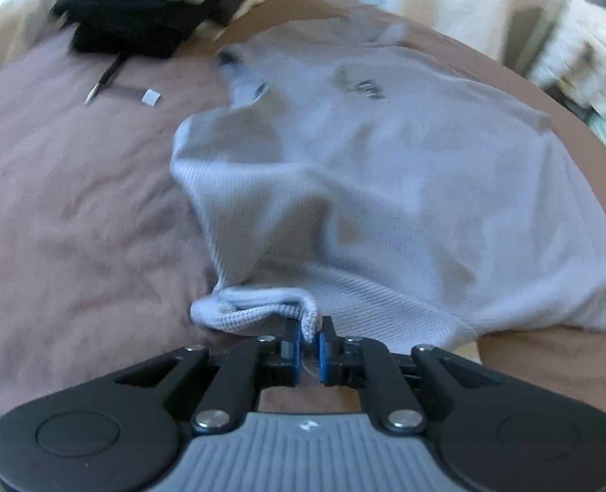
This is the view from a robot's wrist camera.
camera range to the small white tag near 151,96: 31 cm
sensor-to-brown bed cover near 60,221 distance: 21 cm
point 167,470-point 439,95 closer to camera: point 167,470
